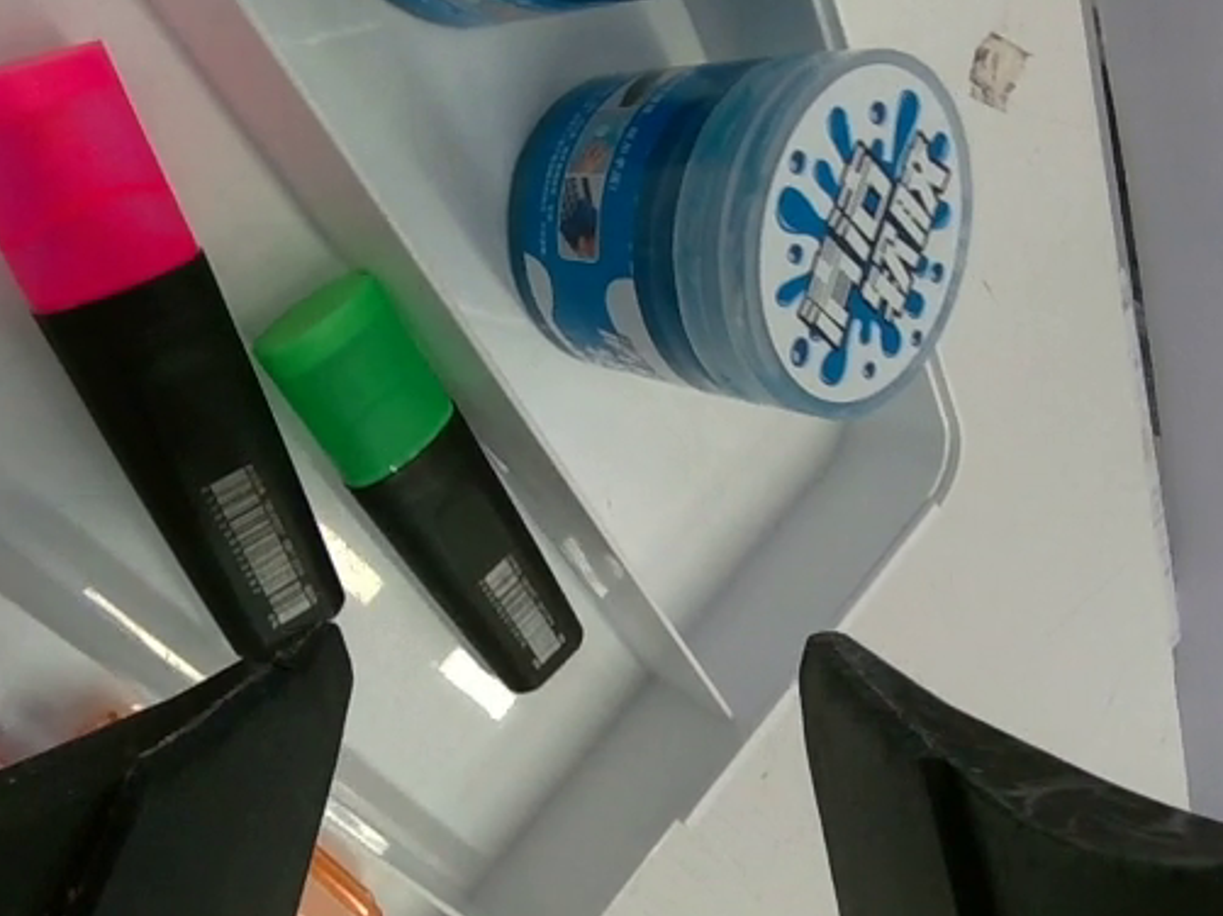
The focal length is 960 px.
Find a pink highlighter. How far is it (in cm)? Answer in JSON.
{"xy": [42, 132], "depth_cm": 13.2}
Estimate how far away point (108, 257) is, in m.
0.141
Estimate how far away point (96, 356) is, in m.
0.146
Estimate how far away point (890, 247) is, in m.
0.174
